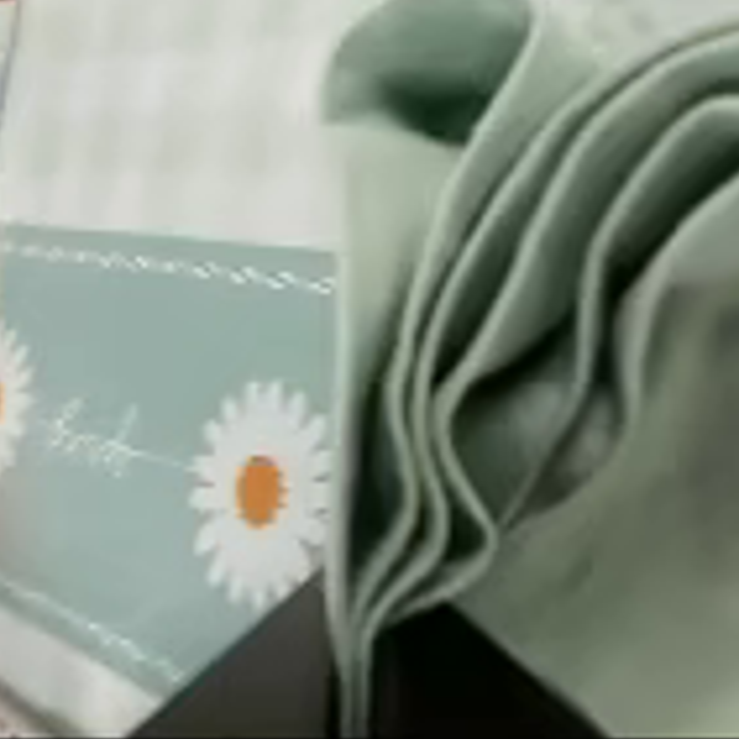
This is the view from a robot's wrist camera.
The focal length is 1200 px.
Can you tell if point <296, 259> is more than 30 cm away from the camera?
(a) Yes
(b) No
a
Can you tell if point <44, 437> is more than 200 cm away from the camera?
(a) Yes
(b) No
b
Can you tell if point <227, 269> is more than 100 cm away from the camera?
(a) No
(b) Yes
a
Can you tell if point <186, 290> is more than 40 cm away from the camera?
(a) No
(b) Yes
b
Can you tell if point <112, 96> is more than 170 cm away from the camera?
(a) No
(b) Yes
a
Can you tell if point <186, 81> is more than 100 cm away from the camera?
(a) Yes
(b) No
b
